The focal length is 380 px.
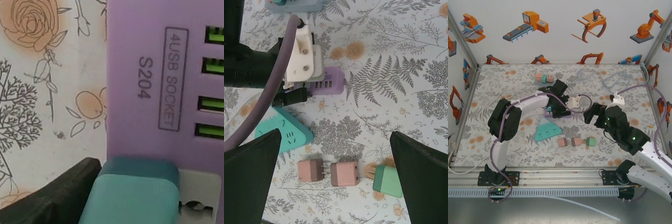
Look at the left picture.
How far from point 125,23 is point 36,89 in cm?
6.8

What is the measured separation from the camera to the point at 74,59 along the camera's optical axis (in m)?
0.160

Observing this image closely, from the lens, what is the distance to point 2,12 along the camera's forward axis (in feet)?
0.532

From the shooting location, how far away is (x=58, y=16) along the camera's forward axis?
155 mm

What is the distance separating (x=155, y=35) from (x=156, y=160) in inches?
1.65

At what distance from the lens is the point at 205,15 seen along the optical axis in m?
0.107

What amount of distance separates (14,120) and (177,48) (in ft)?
0.314

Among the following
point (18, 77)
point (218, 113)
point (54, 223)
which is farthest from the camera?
point (18, 77)

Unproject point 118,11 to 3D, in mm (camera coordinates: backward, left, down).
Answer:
(-115, -2, -30)

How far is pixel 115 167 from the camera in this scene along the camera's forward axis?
0.124 metres

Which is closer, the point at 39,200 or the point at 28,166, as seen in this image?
the point at 39,200

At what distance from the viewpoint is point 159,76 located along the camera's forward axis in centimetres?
11.9

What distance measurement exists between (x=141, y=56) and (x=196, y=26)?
1.9 cm

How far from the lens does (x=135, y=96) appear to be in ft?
0.407

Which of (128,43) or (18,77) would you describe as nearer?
(128,43)

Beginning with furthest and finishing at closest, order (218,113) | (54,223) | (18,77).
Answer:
(18,77) → (218,113) → (54,223)

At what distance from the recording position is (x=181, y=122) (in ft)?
0.403

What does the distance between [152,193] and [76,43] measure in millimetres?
73

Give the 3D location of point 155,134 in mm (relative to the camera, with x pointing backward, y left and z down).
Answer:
(-127, -15, 8)

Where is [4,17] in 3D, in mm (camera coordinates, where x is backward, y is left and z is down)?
(-163, 42, -38)

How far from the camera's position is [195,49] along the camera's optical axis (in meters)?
0.112
